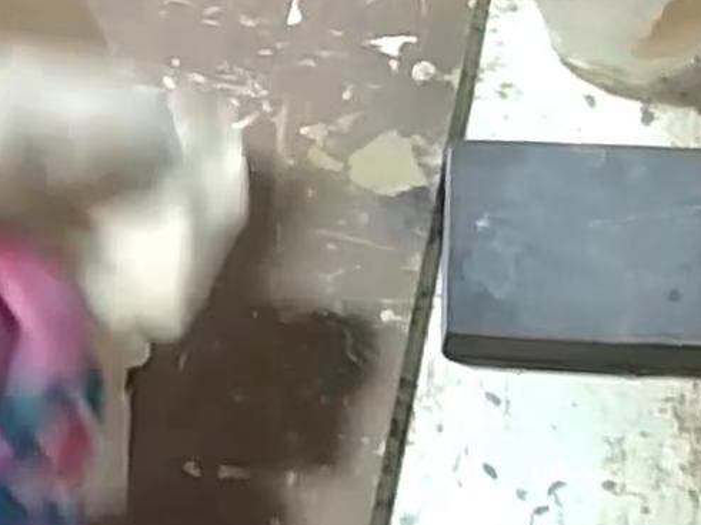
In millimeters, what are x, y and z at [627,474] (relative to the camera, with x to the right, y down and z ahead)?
(87, 66, 327)

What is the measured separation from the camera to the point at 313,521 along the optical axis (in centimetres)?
31.0

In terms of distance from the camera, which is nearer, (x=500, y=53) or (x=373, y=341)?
(x=373, y=341)

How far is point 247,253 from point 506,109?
4.38 inches

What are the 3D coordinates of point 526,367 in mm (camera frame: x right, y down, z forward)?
(57, 34, 342)

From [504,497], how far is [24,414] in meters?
0.169

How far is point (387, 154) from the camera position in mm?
358

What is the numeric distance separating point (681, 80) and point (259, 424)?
19.9cm

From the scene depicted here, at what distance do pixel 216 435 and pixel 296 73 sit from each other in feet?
0.431

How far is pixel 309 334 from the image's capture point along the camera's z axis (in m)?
0.333

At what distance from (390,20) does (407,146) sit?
0.051m

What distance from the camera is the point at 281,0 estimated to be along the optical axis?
38.4 centimetres

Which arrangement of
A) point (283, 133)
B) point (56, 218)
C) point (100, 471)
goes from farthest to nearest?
point (283, 133) → point (100, 471) → point (56, 218)

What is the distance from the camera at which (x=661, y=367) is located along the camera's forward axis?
0.334 m

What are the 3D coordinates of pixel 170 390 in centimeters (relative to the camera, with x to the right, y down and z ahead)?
(-5.5, 3.9, 32.5)

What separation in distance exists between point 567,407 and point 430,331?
5.1 cm

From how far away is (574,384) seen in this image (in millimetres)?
339

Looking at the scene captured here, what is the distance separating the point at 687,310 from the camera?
322 millimetres

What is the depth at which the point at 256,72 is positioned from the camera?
37.3 centimetres

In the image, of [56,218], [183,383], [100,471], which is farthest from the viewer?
[183,383]

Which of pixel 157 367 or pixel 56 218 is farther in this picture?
pixel 157 367

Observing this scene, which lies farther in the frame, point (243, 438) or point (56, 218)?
point (243, 438)

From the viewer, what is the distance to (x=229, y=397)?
325 millimetres
